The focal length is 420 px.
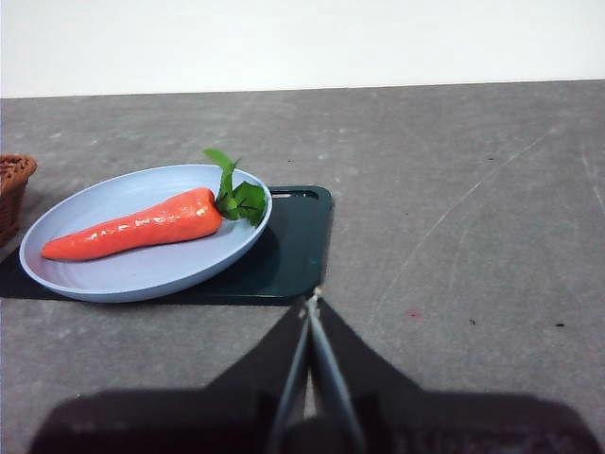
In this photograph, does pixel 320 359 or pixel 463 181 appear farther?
pixel 463 181

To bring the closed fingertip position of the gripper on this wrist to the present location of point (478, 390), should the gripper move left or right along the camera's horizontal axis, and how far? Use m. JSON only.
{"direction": "right", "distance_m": 0.091}

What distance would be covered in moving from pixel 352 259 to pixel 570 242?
169 mm

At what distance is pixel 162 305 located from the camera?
1.016 feet

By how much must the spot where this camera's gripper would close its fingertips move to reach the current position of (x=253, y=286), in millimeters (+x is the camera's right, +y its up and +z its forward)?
(-42, -14, 186)

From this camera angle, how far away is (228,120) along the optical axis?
2.064ft

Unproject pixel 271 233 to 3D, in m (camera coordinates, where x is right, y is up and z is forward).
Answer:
(-0.033, -0.006, 0.369)

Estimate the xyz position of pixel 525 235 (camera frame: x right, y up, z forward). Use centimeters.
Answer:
(17.3, -0.7, 34.4)

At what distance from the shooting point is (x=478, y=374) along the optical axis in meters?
0.24

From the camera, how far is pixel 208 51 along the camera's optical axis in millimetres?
714

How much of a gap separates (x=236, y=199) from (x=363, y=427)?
0.30 m

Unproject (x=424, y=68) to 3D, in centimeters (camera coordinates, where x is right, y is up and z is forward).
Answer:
(18.3, 25.1, 68.3)

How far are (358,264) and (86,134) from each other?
1.616 feet

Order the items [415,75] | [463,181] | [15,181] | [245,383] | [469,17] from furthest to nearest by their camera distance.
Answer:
[415,75] → [469,17] → [463,181] → [15,181] → [245,383]

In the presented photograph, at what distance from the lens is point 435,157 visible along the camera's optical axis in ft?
1.55

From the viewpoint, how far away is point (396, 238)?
1.165 feet

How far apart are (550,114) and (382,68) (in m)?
0.26

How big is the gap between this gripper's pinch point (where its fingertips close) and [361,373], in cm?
4.0

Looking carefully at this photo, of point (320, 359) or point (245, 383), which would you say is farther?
point (320, 359)

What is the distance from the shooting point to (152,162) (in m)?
0.52

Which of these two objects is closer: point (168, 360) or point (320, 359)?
point (320, 359)

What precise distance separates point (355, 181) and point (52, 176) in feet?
1.18

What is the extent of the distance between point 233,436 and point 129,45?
0.81m

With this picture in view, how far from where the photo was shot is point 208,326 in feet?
0.95

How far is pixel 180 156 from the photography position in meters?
0.53

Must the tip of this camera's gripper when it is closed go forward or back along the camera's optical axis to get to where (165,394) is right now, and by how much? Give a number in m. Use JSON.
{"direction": "back", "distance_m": 0.066}

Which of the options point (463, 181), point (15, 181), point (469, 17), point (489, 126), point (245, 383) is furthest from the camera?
point (469, 17)
